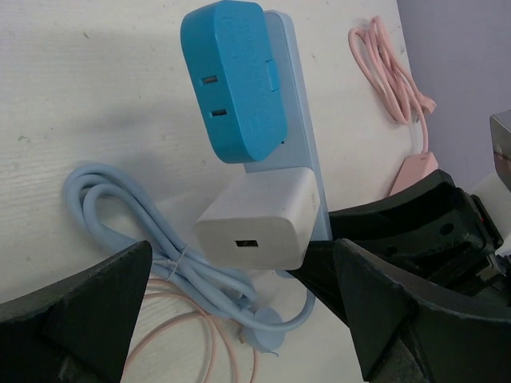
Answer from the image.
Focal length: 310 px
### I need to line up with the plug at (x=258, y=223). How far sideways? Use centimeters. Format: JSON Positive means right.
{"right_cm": 0.7}

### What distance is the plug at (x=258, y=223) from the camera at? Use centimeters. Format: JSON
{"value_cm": 13.9}

